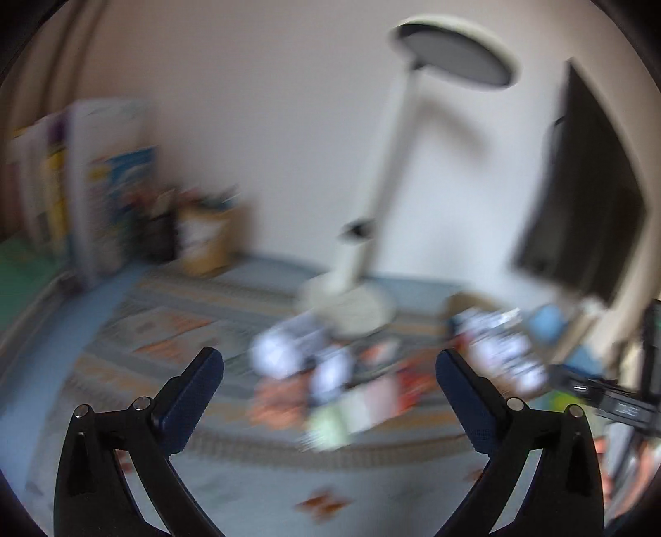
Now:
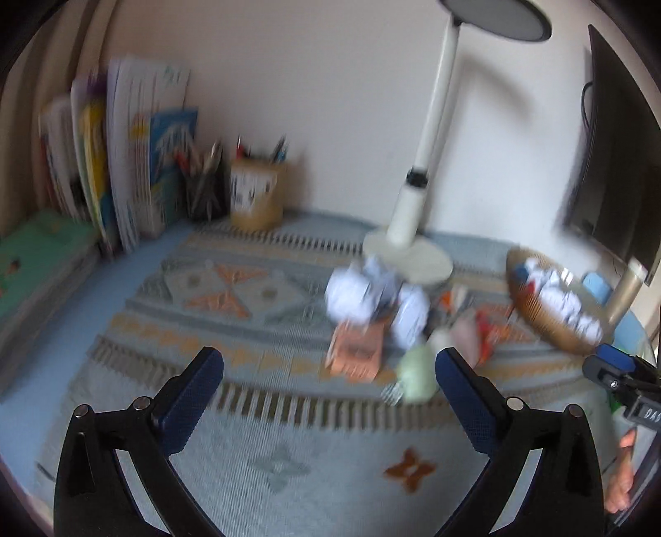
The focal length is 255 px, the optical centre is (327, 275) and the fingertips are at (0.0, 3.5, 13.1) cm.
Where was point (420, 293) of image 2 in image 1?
[346, 348]
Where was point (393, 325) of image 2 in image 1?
[317, 378]
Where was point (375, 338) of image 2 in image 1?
[299, 390]
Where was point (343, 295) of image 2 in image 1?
[271, 352]
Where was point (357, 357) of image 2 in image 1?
[279, 408]
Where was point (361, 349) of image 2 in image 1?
[283, 401]
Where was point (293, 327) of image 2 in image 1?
[229, 376]
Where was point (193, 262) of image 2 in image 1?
[146, 307]
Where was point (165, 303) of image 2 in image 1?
[121, 347]
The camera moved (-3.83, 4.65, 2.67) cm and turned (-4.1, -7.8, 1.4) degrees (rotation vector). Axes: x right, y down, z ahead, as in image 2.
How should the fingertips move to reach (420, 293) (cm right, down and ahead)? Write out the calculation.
Same point in image 1: (346, 348)
Lens distortion: too large to triangulate
Depth ≈ 24.2 cm
Right of the camera ≈ 9.3 cm
Down from the camera ≈ 1.7 cm
Offset = (right, down, depth) − fingertips = (9.3, 1.7, 24.2) − (0.0, 3.5, 13.1) = (9.3, -1.8, 11.1) cm
If I closed now, would that point be between the fingertips? no
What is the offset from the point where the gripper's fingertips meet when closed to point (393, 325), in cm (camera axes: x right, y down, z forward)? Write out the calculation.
Same point in image 1: (317, 378)
Lens distortion: too large to triangulate
Depth ≈ 24.6 cm
Right of the camera ≈ 6.6 cm
Down from the camera ≈ 5.0 cm
Offset = (right, down, depth) − fingertips = (6.6, 5.0, 24.6) − (0.0, 3.5, 13.1) = (6.6, 1.5, 11.5) cm
If I closed now, would that point be between the fingertips? no
